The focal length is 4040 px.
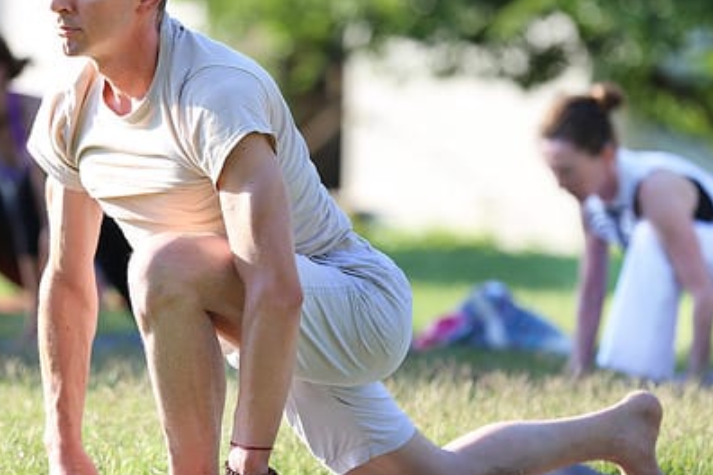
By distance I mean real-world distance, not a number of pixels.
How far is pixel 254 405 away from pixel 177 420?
1.21 feet

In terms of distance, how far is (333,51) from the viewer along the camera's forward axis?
43.8 m

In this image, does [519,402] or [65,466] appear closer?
[65,466]

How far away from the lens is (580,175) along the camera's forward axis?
1653cm

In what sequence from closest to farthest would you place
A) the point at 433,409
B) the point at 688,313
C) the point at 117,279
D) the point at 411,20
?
the point at 433,409
the point at 117,279
the point at 688,313
the point at 411,20

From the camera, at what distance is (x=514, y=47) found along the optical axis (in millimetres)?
37239

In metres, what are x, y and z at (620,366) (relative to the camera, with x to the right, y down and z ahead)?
(1.14, 0.56, 17.51)

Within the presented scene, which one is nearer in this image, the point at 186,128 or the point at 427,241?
the point at 186,128

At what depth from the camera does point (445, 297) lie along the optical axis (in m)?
28.9

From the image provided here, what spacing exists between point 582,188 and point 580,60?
21.6 meters

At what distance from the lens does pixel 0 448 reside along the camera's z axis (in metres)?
11.8

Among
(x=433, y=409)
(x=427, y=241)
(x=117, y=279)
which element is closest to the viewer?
(x=433, y=409)

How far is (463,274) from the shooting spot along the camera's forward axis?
34.0 metres

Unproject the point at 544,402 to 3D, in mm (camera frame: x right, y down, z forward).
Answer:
(661, 579, 14222)

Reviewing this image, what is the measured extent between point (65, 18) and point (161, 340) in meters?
0.79

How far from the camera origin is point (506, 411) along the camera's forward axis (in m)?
13.7

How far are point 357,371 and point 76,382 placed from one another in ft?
2.41

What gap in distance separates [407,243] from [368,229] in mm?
2283

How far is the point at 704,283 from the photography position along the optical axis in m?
16.7

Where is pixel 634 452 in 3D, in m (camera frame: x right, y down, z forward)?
(0.74, 0.57, 10.71)

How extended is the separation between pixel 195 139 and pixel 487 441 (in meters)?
1.68

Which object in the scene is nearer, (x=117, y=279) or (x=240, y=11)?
(x=117, y=279)

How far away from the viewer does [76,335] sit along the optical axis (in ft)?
33.7
